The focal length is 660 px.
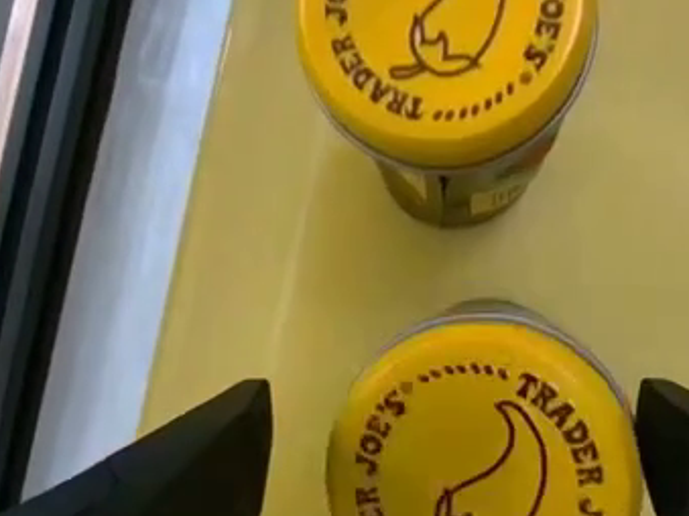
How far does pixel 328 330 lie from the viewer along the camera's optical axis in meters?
0.218

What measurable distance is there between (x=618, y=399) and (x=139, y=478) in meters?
0.067

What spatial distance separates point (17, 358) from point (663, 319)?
0.686 feet

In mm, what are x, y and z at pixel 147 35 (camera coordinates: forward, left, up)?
(237, 67, 76)

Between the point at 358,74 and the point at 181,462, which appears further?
the point at 358,74

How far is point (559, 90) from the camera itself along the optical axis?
100 mm

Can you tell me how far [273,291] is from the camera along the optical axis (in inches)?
8.72

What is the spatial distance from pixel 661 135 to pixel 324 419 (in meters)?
0.141

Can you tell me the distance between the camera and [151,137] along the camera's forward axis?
23.4cm

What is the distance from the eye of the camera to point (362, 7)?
0.348 ft

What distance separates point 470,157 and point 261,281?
13.0 centimetres

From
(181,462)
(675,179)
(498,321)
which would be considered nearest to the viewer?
(181,462)

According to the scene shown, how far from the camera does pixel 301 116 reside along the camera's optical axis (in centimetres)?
22.4

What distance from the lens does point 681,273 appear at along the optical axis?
0.196 m

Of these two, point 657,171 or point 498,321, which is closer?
point 498,321

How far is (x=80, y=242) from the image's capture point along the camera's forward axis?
0.236m

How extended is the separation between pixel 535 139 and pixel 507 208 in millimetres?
105

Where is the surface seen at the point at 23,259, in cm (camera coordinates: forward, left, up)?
(22.6, 10.5, -0.1)

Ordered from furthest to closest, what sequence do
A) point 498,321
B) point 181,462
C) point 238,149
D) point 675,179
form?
point 238,149 → point 675,179 → point 498,321 → point 181,462

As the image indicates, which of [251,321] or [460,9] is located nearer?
[460,9]

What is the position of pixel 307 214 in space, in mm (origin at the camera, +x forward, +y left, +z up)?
(222, 12, 14)

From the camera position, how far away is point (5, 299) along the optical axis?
226 mm

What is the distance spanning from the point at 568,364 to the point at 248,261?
14.6 cm
